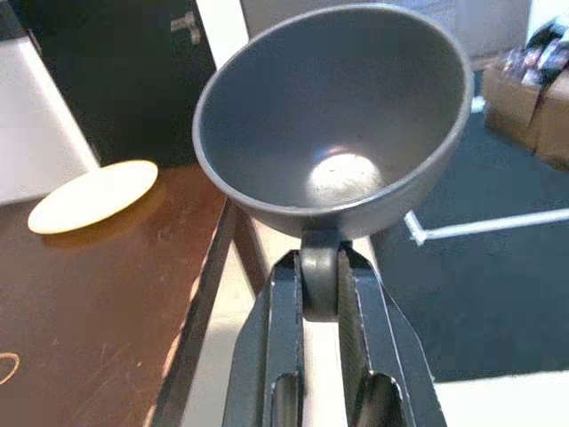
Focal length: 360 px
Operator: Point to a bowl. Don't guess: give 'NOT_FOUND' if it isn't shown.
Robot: x=333, y=115
